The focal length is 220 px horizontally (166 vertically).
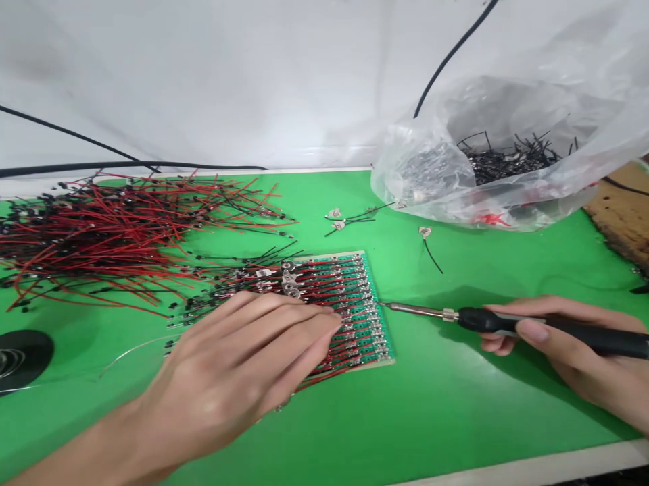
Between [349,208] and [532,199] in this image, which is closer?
[532,199]

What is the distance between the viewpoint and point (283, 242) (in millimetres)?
226

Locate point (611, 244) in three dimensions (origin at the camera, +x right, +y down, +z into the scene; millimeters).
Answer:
(326, 2, 209)

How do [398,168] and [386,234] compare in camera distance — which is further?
[386,234]

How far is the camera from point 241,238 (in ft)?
0.760

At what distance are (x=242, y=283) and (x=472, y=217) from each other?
0.759ft

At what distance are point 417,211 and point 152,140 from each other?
0.996ft

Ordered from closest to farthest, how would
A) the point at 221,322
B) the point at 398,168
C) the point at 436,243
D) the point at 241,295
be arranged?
the point at 221,322 → the point at 241,295 → the point at 398,168 → the point at 436,243

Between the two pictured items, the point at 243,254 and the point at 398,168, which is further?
the point at 243,254

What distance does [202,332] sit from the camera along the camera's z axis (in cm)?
13.0

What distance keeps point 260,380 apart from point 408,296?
147 millimetres

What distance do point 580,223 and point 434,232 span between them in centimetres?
18.3

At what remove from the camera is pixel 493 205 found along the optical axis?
18.6cm

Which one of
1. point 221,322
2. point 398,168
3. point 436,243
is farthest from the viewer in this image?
point 436,243

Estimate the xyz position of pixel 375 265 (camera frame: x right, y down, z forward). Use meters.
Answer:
(0.053, 0.031, 0.215)

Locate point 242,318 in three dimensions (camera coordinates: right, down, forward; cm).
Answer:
(-4.9, 6.1, 13.6)

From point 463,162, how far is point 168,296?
0.319 meters

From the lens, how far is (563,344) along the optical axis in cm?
11.2

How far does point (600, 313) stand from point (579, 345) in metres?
0.049

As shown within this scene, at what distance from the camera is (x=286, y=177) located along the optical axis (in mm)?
266

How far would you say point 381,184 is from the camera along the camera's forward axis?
0.724 ft

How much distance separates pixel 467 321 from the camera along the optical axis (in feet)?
0.489

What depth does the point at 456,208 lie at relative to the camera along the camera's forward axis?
197mm
